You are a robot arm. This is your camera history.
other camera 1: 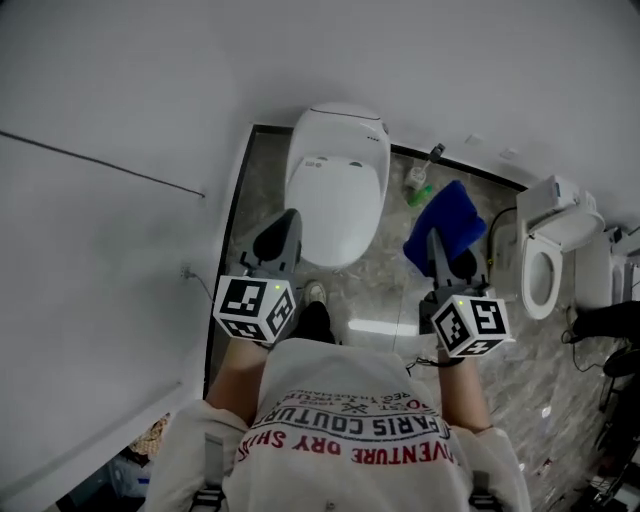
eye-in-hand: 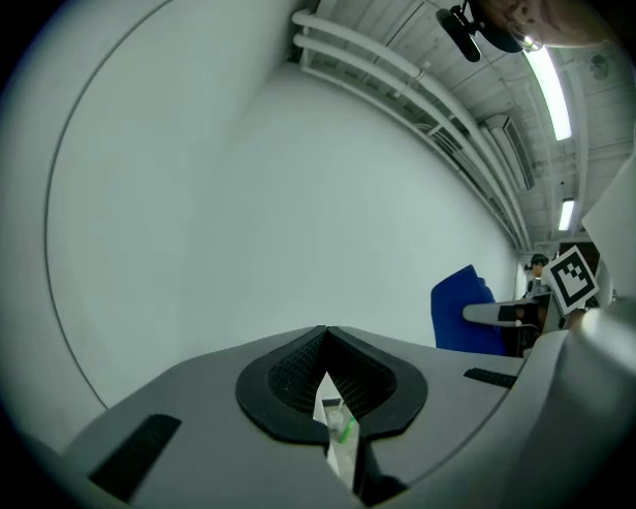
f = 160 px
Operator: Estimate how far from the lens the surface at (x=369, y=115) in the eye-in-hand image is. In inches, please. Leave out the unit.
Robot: 49.7
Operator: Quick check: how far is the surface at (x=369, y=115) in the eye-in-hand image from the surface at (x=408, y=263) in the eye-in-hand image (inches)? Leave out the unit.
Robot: 62.1
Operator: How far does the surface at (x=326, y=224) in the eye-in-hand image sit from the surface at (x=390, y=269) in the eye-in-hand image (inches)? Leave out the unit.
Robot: 24.5
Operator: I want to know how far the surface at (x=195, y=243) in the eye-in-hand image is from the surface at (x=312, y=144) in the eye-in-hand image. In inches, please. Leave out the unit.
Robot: 40.4
